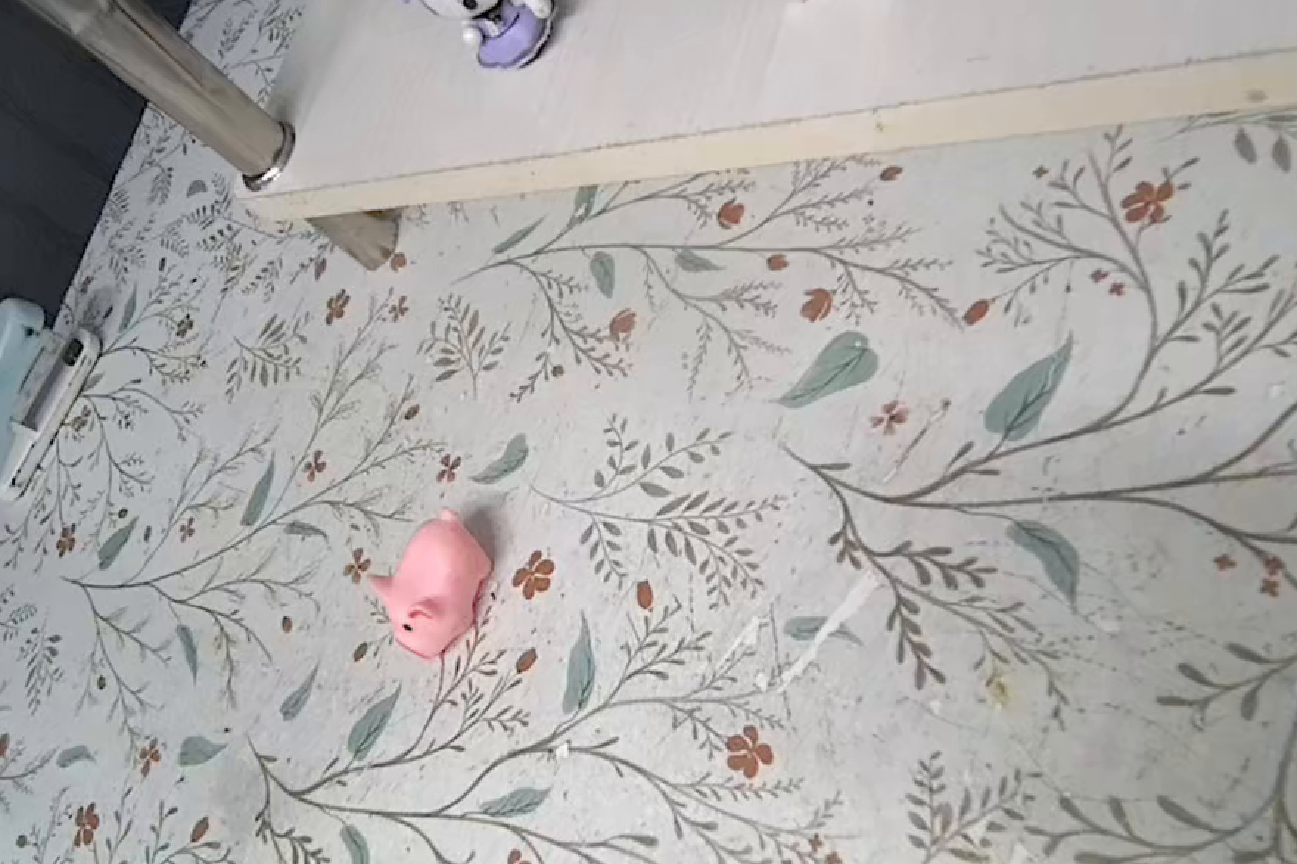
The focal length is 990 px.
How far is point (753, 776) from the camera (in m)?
0.283
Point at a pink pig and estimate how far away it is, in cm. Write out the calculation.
Position in the image: (441, 572)
Endpoints: (394, 629), (479, 543)
Size in pixels = √((479 − 394)² + (629 − 543)²) = 121 px
Real size ≈ 4.0 cm
Depth = focal length × real size ÷ size in pixels = 990 × 4.0 ÷ 121 = 32.7 cm
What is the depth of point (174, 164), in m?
0.616
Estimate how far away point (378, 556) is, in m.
0.400
